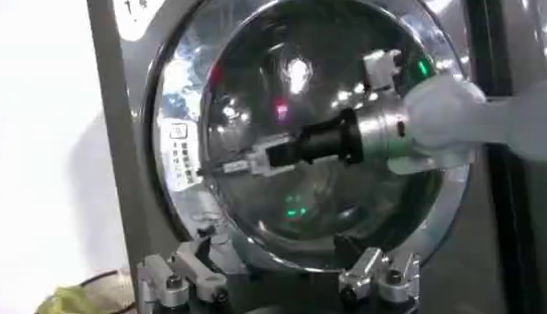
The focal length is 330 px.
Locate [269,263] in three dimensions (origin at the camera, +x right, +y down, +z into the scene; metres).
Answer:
(-0.007, 0.169, 0.524)

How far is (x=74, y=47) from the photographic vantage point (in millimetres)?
1250

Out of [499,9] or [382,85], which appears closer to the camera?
[382,85]

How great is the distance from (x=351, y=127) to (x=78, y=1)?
130.7cm

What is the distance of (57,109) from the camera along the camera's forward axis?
1.233 m

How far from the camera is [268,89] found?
0.574 metres

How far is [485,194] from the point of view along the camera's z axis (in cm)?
67.5

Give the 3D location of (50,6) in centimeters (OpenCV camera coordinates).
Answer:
(-84.0, -56.7, 123.0)

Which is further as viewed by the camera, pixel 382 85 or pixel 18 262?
pixel 18 262

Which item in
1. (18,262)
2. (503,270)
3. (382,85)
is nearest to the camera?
(382,85)

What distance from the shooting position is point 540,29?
2.335ft

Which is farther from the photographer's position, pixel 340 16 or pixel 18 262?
pixel 18 262

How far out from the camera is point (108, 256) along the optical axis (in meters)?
1.243

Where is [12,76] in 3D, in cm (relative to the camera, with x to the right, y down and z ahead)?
(-97.4, -29.9, 120.4)

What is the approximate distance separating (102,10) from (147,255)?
1.248 ft

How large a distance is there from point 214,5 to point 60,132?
3.354ft

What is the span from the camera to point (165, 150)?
504 millimetres

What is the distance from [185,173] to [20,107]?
1092 mm

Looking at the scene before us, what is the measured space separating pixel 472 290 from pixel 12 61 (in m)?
1.594

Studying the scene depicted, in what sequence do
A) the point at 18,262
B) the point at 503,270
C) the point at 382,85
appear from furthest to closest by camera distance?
1. the point at 18,262
2. the point at 503,270
3. the point at 382,85

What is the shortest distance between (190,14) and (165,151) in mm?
214

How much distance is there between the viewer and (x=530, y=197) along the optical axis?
0.693m

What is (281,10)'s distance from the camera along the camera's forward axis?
1.794 ft
